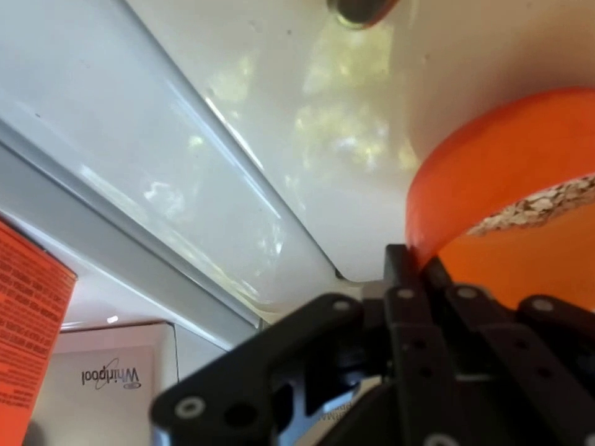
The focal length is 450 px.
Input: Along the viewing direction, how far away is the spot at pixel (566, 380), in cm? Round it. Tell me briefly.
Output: I'd say 8 cm.
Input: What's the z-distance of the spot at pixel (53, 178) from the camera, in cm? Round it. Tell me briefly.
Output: Its depth is about 30 cm.
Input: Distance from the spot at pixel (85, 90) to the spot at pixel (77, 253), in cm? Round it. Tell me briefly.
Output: They're about 16 cm apart.
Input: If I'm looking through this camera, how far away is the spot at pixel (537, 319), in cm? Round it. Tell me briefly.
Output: I'd estimate 11 cm.
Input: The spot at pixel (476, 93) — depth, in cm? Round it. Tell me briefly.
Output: Approximately 17 cm.
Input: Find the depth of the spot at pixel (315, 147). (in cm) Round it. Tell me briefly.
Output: Roughly 20 cm.
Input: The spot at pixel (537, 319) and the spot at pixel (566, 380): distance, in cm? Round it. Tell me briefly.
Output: Estimated: 3 cm.
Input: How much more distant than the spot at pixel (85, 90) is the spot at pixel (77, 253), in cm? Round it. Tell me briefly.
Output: Roughly 13 cm farther from the camera.
